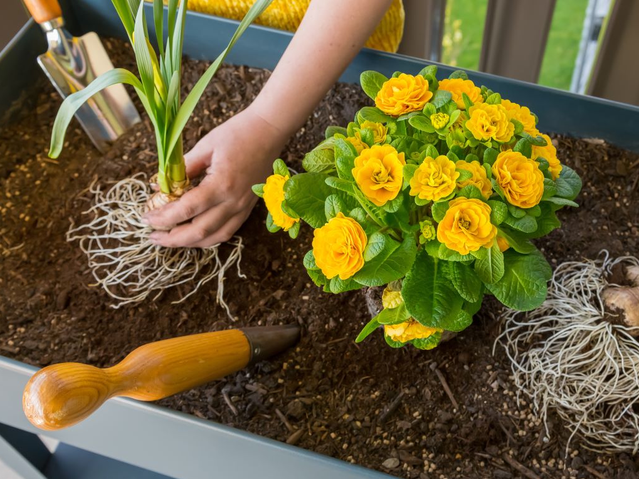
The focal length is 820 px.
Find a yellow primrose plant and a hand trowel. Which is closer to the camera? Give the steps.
Yellow primrose plant: at (428, 204), depth ≈ 52.1 cm
Hand trowel: at (47, 14), depth ≈ 63.5 cm
Comparison: 52.1 < 63.5
Answer: yellow primrose plant
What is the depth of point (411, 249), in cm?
51.1
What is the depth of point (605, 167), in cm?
68.4
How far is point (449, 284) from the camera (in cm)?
51.7
